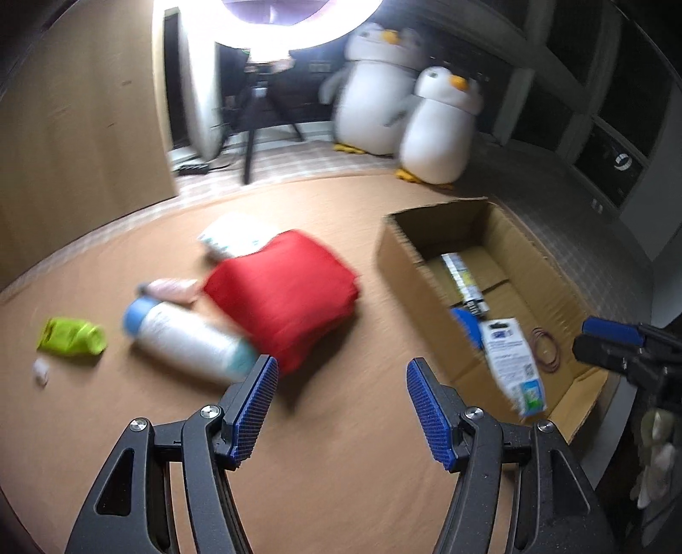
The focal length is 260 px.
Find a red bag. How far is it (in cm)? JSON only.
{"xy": [287, 293], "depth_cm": 19.4}
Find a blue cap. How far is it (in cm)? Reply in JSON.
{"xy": [140, 306], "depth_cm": 18.9}
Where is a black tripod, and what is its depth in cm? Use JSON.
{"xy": [261, 96], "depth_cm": 29.8}
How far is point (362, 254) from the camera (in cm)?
28.9
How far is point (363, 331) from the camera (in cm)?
23.5
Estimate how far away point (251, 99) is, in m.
0.300
